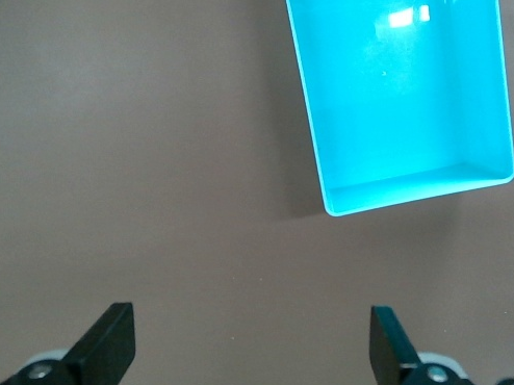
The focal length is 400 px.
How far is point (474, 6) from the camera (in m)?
0.50
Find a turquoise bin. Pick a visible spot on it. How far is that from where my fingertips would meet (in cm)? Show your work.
Where the fingertips would meet: pixel (255, 314), depth ≈ 16.4 cm
Turquoise bin: pixel (391, 4), depth ≈ 55.5 cm
Forward = object depth - fingertip depth = 55.5 - 16.4 = 39.1 cm
Right of the fingertips ≈ 16.2 cm
Down from the fingertips ≈ -28.6 cm
Straight-line distance = sqrt(forward^2 + right^2 + down^2) = sqrt(39.1^2 + 16.2^2 + (-28.6)^2) = 51.1 cm
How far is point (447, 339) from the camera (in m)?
0.64
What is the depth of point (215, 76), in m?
0.57
